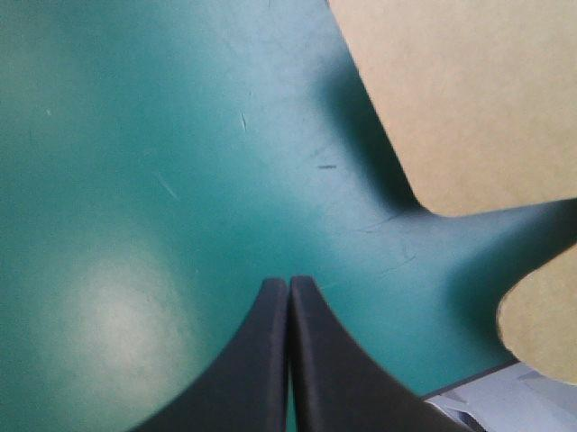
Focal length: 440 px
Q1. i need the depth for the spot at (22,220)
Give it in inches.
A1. Around 9 inches.

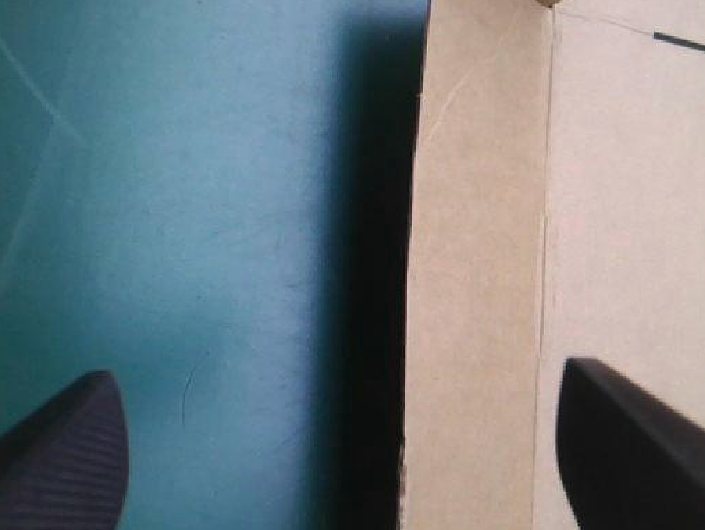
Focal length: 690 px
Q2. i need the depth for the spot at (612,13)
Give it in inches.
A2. Around 13 inches.

